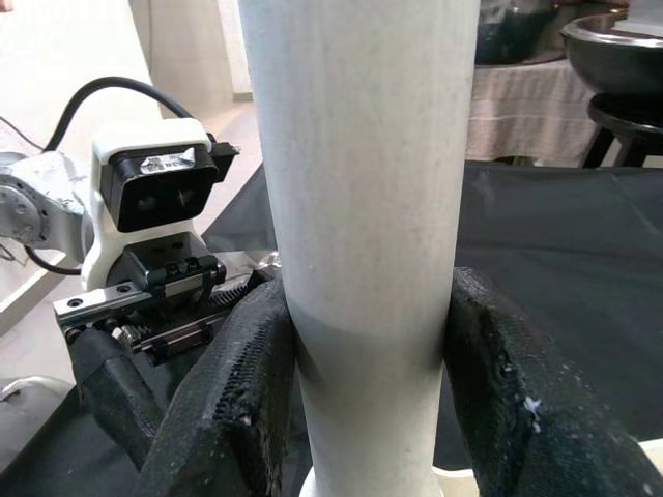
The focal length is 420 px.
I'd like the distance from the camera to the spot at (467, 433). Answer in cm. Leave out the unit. 7.7
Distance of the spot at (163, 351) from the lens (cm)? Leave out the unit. 18.9
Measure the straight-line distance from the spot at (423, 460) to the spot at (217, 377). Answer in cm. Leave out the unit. 6.0
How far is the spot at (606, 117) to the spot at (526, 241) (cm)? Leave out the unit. 47.8
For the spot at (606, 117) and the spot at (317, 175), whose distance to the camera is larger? spot at (606, 117)
